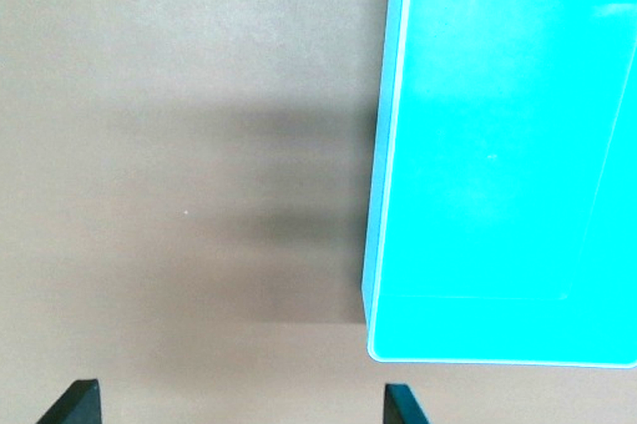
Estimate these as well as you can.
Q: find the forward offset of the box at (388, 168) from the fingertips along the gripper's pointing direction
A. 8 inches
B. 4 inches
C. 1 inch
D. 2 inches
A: A
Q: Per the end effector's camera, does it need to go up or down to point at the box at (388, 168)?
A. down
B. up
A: B
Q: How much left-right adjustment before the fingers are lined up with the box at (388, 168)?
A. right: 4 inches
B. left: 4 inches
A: A
